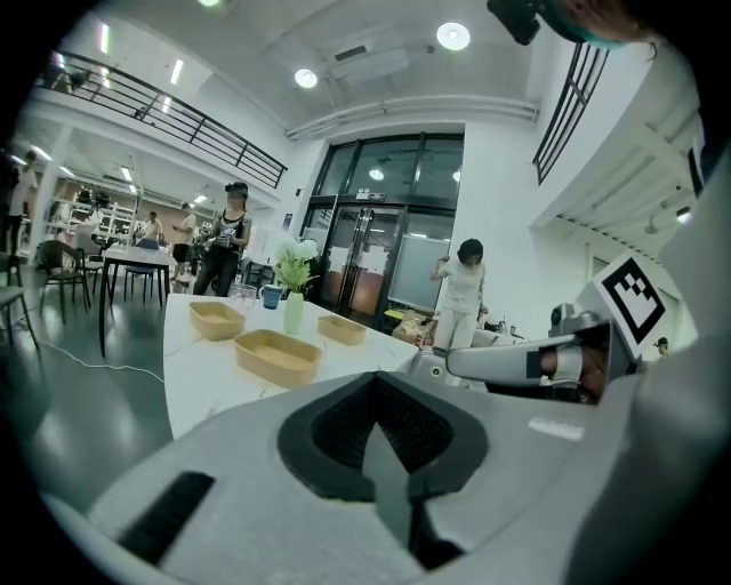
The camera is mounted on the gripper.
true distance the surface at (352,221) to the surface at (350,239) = 0.43 m
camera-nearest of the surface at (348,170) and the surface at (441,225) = The surface at (441,225)
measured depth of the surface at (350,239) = 3.61 m
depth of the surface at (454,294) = 1.69 m
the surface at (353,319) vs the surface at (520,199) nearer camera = The surface at (520,199)
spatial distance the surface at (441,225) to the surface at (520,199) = 1.44 m
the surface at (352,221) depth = 3.62 m
